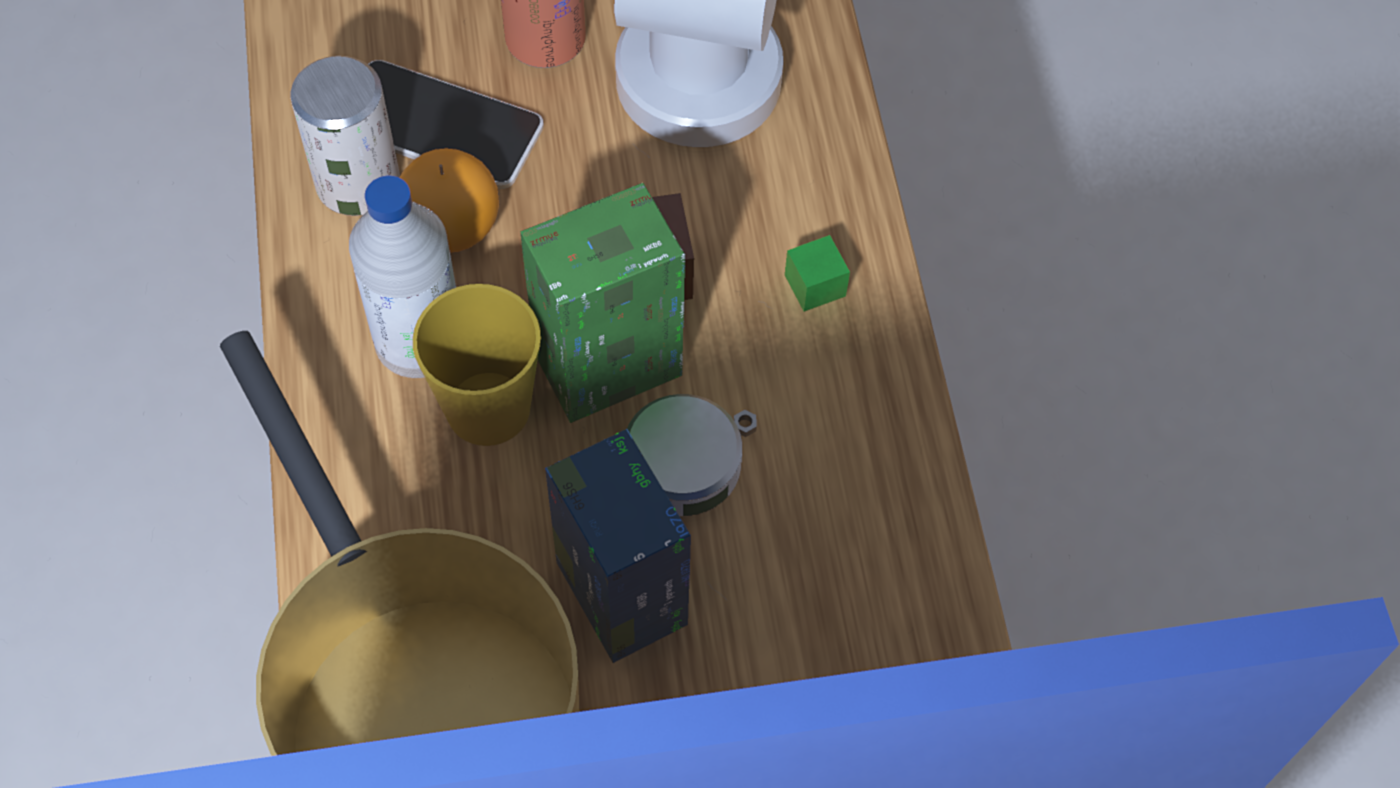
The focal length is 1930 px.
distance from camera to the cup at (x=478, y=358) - 4.6 ft
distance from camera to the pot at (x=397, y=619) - 4.4 ft
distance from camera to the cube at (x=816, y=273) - 4.7 ft
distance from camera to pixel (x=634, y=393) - 4.7 ft
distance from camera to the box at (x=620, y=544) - 3.9 ft
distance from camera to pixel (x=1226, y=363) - 7.0 ft
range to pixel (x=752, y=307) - 4.8 ft
